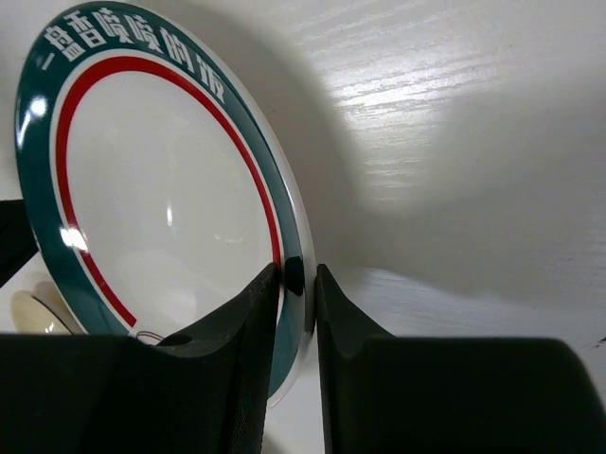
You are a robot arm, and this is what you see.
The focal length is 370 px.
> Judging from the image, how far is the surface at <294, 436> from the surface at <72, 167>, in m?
My estimate is 0.203 metres.
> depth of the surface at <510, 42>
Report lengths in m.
I'd estimate 0.095 metres.
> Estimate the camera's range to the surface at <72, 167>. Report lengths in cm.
The surface at <72, 167> sits about 20.8 centimetres away.
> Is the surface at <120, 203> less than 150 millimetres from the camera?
no
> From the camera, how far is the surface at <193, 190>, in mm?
Looks like 169 millimetres.
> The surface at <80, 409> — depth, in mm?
The surface at <80, 409> sits about 30 millimetres away.
